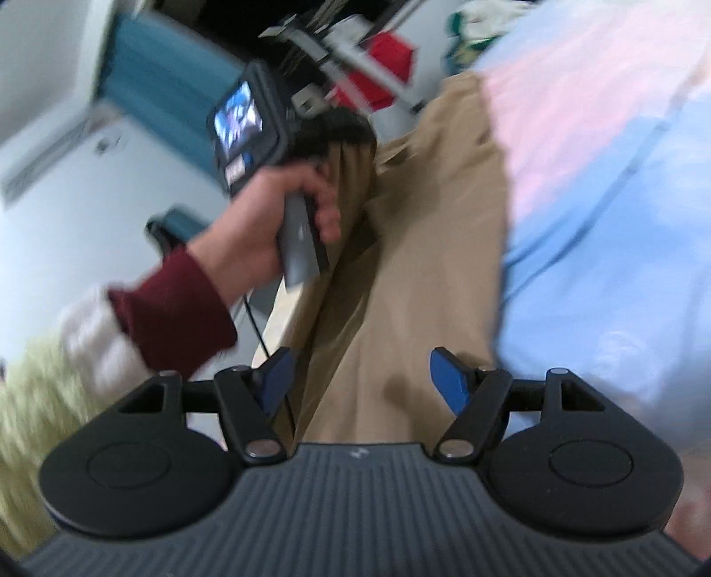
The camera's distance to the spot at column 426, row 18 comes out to 1111 millimeters.
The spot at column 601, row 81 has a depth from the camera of 183 millimeters.
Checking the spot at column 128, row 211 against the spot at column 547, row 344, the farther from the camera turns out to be the spot at column 128, row 211.
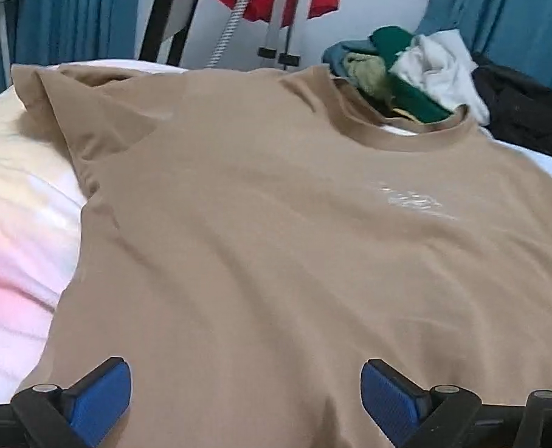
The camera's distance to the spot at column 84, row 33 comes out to 1605 millimeters.
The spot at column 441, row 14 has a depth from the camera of 1401 millimeters.
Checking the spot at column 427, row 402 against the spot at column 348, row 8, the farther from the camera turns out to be the spot at column 348, row 8.
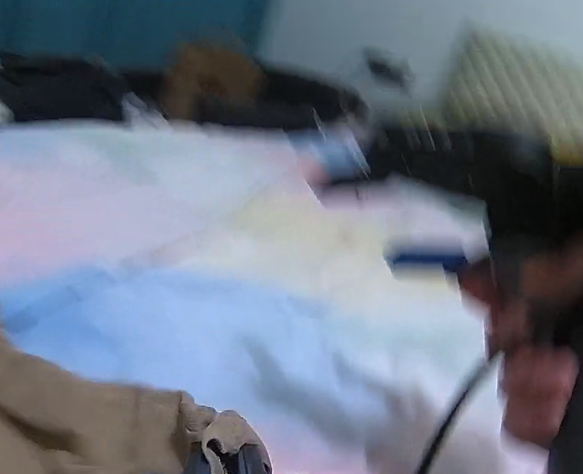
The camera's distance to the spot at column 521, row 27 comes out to 1407 millimeters.
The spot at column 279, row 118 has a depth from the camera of 1428 millimeters.
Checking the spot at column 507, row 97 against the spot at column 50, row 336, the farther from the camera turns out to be the spot at column 507, row 97.
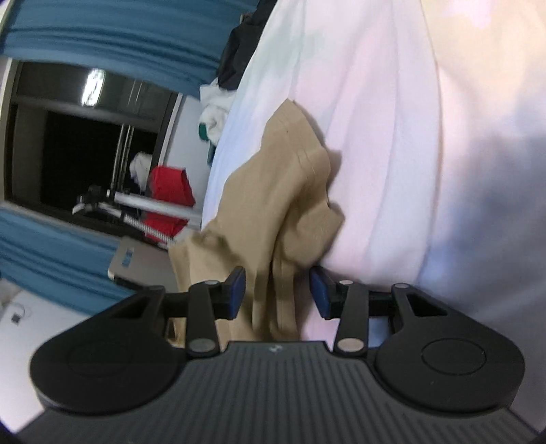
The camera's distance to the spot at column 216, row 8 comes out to 921 millimeters.
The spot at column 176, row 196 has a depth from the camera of 1089 millimeters.
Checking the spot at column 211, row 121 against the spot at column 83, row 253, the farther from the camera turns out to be the spot at column 83, row 253.
